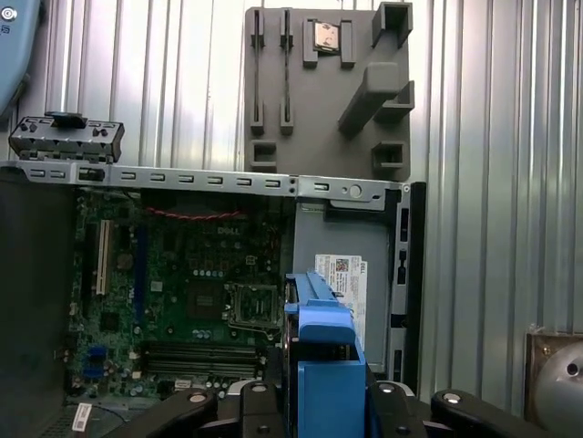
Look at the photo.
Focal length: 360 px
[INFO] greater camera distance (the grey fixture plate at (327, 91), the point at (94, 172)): grey fixture plate at (327, 91)
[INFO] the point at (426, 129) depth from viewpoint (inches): 18.1
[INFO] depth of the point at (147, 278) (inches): 16.6
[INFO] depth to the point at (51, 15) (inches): 17.3
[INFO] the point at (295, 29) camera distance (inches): 17.5
